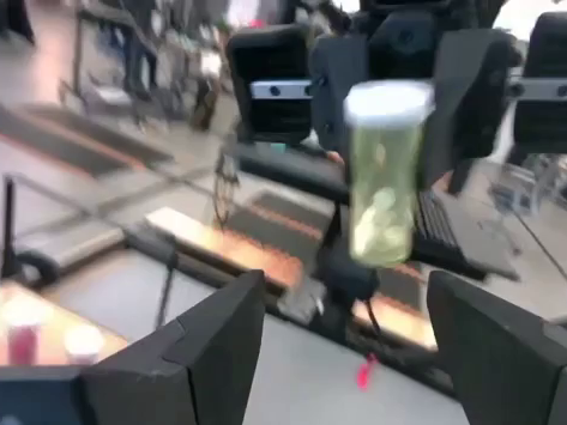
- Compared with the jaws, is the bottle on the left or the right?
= right
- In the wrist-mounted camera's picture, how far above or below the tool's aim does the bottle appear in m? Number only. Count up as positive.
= 0.022
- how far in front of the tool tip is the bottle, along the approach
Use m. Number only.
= 0.035
